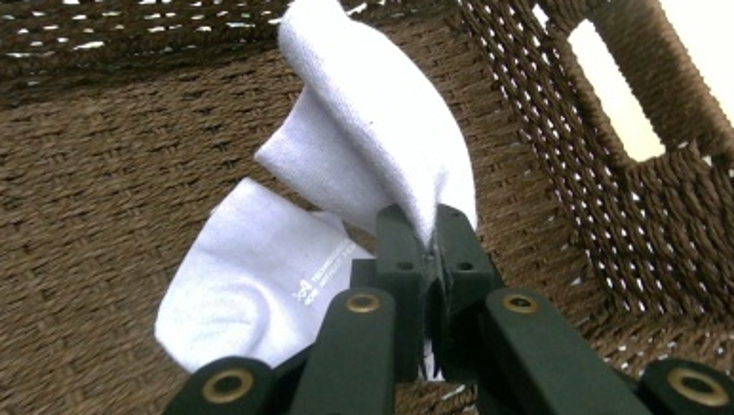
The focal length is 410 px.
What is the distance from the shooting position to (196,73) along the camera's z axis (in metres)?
0.24

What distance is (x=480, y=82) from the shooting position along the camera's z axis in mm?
290

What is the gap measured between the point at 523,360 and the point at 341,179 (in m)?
0.08

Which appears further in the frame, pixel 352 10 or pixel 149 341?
pixel 352 10

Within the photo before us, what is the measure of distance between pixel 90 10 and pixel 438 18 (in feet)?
0.69

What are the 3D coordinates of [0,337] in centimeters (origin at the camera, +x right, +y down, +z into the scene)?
(-16.4, 5.9, 18.8)

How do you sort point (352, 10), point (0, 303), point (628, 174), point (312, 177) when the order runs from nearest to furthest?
point (312, 177), point (0, 303), point (628, 174), point (352, 10)

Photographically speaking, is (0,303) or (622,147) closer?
(0,303)

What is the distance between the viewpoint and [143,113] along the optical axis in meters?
0.23

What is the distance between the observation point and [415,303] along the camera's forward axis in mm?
80

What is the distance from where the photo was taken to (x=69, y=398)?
0.19 meters

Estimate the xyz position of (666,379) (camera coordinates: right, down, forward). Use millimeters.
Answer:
(41, 24, 55)

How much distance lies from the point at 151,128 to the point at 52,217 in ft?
0.21

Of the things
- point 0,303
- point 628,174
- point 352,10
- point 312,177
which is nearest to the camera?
point 312,177

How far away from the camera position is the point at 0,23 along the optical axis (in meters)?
0.19

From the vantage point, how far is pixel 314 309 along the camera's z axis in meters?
0.21

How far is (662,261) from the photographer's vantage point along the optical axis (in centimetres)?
22.1

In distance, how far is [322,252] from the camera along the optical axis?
0.21 meters

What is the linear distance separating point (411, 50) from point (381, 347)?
25.6 centimetres

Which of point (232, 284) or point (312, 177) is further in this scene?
point (232, 284)

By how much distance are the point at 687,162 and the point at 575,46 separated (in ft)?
0.34

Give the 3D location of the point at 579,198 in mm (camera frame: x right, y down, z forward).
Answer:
(137, -6, 261)

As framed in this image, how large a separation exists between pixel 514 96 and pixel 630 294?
0.15 meters
